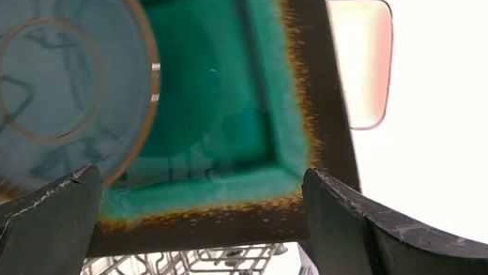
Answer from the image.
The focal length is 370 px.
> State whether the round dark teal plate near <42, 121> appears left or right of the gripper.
left
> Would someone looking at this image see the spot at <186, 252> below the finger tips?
yes
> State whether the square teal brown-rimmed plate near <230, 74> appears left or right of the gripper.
right
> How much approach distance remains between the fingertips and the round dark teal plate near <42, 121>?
0.051 m
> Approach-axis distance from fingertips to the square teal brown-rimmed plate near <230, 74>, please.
0.088 m
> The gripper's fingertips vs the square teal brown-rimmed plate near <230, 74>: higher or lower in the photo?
lower
